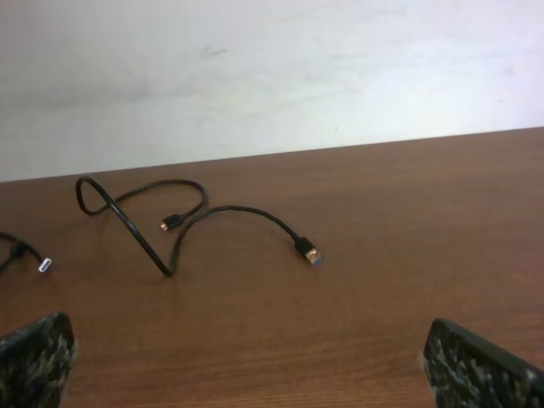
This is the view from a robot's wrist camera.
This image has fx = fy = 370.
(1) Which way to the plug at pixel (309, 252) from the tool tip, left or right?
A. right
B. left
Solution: A.
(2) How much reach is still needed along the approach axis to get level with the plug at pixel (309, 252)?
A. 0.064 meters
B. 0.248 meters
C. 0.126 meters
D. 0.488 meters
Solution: B.
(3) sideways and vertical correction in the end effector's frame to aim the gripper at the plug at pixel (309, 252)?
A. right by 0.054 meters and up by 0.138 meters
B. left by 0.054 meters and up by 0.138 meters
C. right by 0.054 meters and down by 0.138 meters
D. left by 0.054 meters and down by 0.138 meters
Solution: C.
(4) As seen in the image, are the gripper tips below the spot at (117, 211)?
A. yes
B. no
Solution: A.
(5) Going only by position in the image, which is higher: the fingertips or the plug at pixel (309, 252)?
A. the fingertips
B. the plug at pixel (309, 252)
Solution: B.
